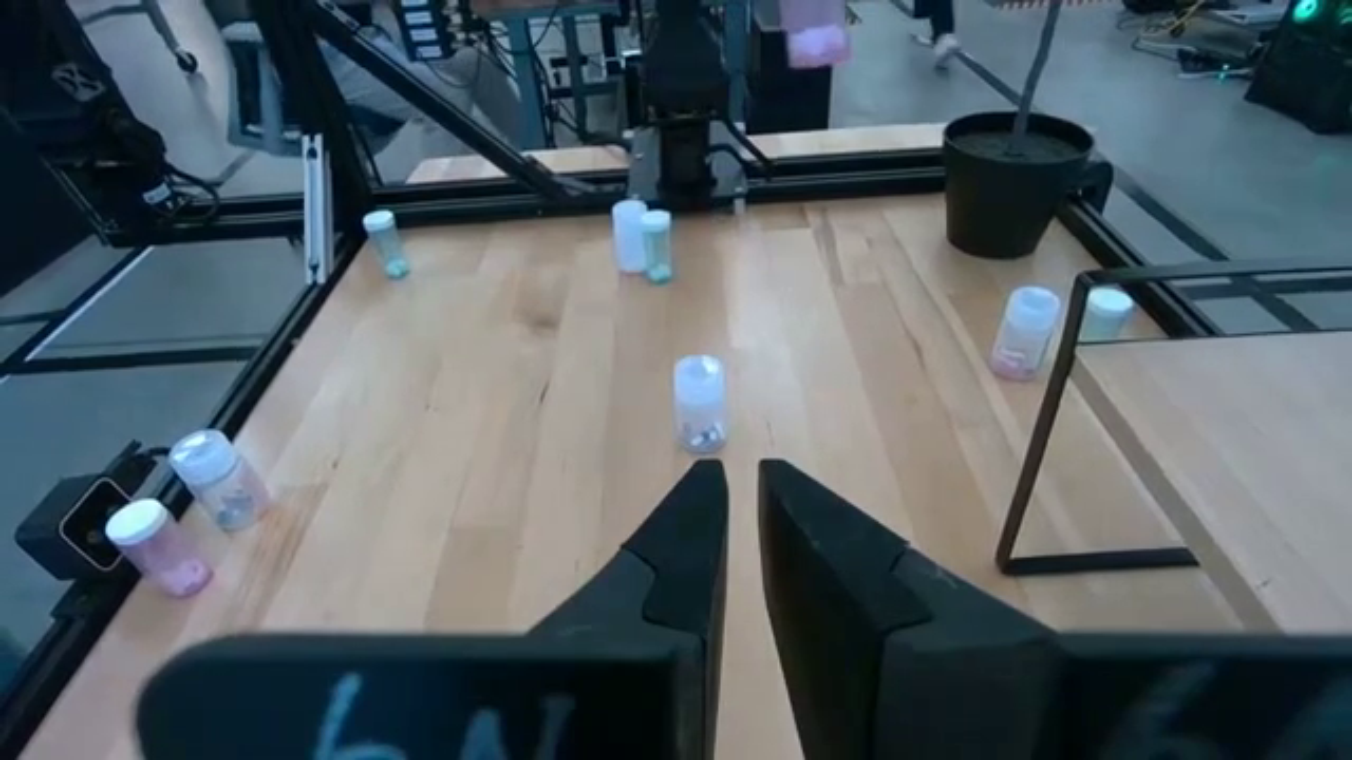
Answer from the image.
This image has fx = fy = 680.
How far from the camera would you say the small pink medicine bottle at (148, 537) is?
about 369 millimetres
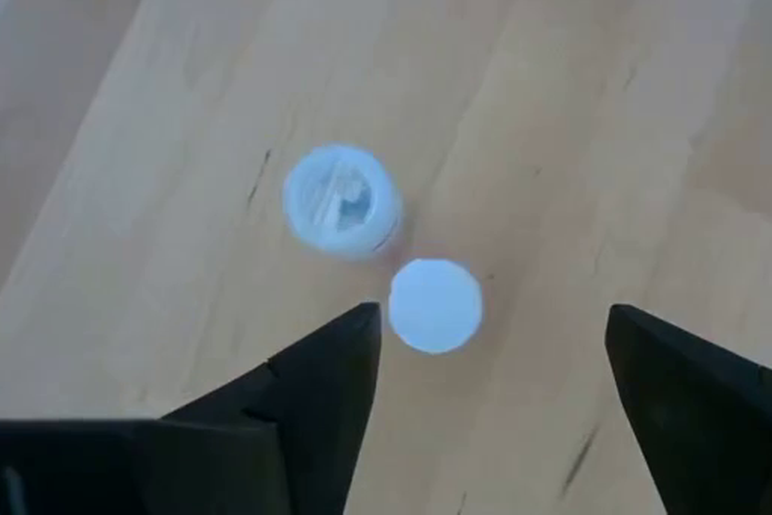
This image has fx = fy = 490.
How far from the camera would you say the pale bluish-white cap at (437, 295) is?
about 137 millimetres
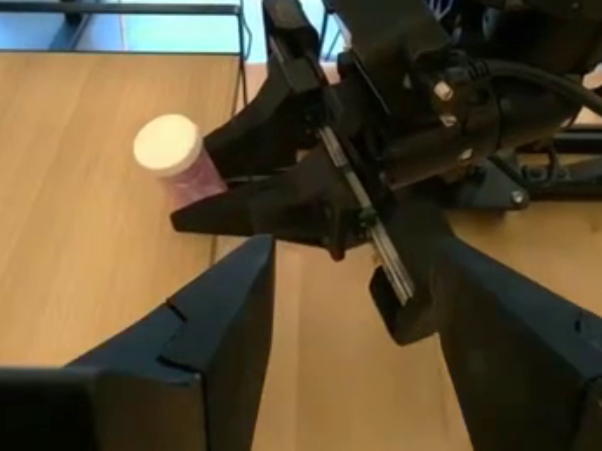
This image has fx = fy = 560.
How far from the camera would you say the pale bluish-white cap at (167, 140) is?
about 229 millimetres
